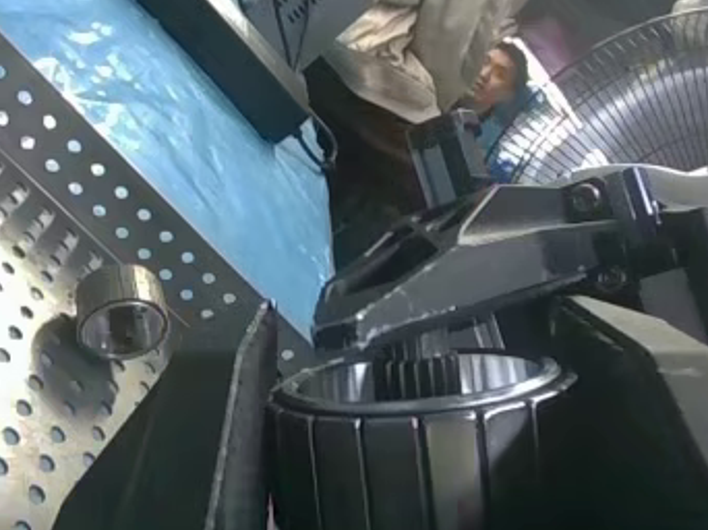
The camera is separated from the ribbed metal roller at [435, 477] by 2.9 inches.
The actual distance between the ribbed metal roller at [435, 477] and the point at [379, 81] is close to 51.9 inches.
The direct distance between the point at [638, 355] and the point at [404, 524] works out to 1.1 inches.
The point at [379, 81] is at a depth of 53.2 inches.
The distance between the camera and the point at [425, 63] comes out to 55.3 inches.
